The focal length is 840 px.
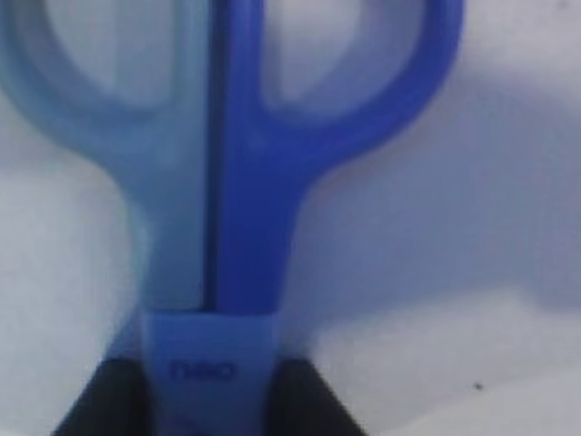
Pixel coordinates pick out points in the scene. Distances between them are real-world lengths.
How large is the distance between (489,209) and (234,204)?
0.03 m

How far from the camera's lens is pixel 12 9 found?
91 millimetres

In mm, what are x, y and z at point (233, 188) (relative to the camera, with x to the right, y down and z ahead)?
(-7, -3, 99)

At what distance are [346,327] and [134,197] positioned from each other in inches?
1.36

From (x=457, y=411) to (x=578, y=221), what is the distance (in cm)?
3.2

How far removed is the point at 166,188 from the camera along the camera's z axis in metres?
0.10

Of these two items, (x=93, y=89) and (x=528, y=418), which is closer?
(x=93, y=89)

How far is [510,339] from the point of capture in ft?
0.38

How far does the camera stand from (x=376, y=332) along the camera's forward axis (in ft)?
0.38

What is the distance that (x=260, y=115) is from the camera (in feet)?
0.31

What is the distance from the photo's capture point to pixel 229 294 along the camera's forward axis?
10.4cm

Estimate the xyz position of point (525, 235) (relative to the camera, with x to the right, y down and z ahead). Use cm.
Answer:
(2.9, 0.2, 10.9)

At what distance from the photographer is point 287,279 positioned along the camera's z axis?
110 millimetres

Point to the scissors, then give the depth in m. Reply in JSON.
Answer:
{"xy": [216, 125], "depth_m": 0.098}

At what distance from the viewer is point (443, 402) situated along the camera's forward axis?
0.397 ft
